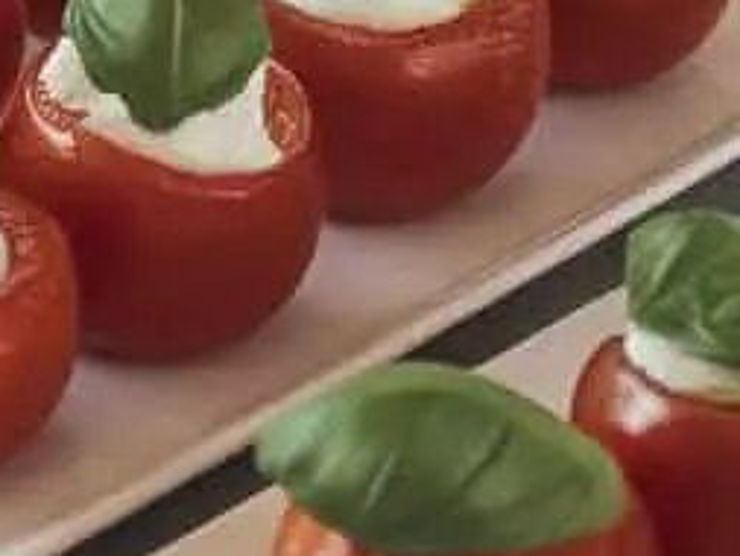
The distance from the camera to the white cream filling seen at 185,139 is 1.01 m.
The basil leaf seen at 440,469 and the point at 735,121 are 0.21 m apart.
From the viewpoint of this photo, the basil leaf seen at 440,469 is 0.90 m away.
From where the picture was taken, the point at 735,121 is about 1.10 m away.
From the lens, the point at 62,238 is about 1.00 m away.
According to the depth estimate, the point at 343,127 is 1.05 m from the camera.
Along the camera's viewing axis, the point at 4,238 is 0.99 m out.
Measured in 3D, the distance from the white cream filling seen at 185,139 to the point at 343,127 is 0.05 m.
